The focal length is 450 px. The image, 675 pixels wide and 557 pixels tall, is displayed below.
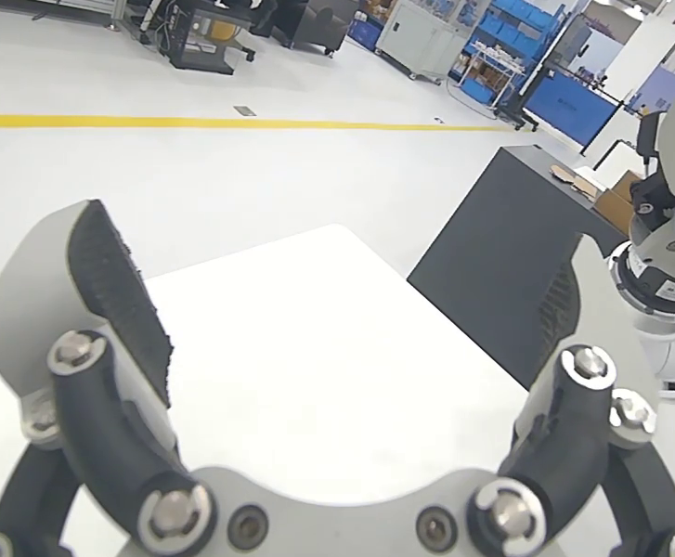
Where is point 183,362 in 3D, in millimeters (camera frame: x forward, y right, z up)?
(571, -192, -104)

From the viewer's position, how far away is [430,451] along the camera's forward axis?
0.641 meters

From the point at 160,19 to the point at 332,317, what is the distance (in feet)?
9.444

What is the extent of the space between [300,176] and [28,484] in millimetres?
2431

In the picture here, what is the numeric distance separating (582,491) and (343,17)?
489.6cm

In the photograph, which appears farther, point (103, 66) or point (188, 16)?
point (188, 16)

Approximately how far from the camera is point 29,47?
6.971ft

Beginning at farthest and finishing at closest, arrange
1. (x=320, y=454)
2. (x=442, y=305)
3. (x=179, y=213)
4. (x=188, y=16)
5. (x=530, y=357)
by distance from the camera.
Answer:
1. (x=188, y=16)
2. (x=179, y=213)
3. (x=442, y=305)
4. (x=530, y=357)
5. (x=320, y=454)

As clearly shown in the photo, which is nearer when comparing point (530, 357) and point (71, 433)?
point (71, 433)

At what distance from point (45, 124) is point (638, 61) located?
750.7 centimetres

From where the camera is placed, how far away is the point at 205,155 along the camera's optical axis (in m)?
2.157

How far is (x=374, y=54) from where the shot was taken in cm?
553.7

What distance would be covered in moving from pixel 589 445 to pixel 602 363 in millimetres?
16

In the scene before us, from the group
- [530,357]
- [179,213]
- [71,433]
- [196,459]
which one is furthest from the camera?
[179,213]

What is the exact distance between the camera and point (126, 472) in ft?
0.224

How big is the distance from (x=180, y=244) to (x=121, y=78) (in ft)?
4.341

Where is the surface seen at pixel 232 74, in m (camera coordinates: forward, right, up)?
(3.039, -0.760, 1.460)

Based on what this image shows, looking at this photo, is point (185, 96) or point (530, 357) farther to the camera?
point (185, 96)

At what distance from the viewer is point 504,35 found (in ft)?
18.149

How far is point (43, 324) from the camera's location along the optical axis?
0.079m

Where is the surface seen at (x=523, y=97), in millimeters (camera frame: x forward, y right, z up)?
(5875, 2617, 2530)

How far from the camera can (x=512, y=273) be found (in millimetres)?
1281

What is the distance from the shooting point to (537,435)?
0.075 m
